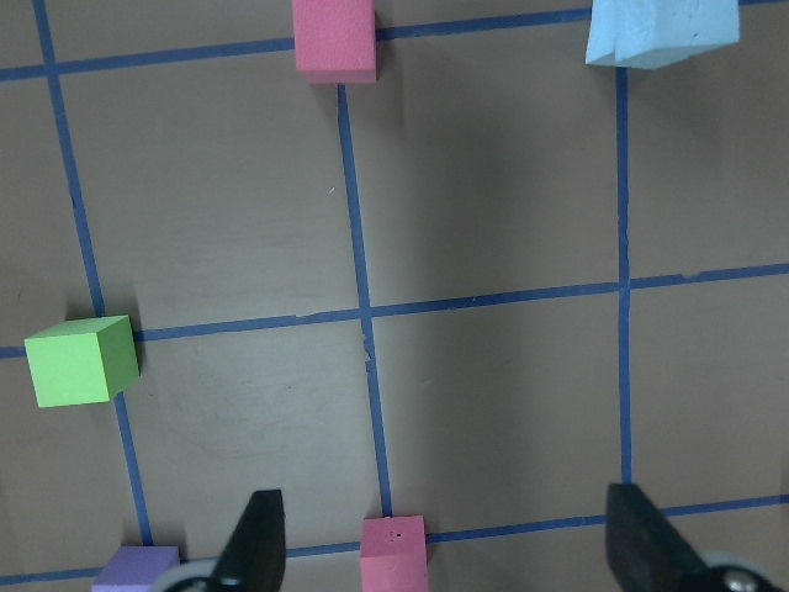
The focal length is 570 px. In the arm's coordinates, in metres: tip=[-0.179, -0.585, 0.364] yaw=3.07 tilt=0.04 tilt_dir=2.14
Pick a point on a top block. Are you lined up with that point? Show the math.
Top block: at (333, 30)
Where the gripper would land: (404, 302)
Error right in the image ~ -0.052 m
Error up in the image ~ 0.216 m
Image right, in the arm's axes = (cos(yaw), sin(yaw)) = (cos(3.07), sin(3.07)) = (-0.997, 0.072)
Image up, in the arm's axes = (-sin(yaw), cos(yaw)) = (-0.072, -0.997)
Move = error right * image right + error up * image up = -0.052 * (-0.997, 0.072) + 0.216 * (-0.072, -0.997) = (0.036, -0.219) m
Goal = tip + move = (-0.179, -0.585) + (0.036, -0.219) = (-0.143, -0.804) m
Distance to move = sqrt(0.036**2 + (-0.219)**2) = 0.222 m
Lined up (within 0.02 m)? 0.222 >= 0.02, so no
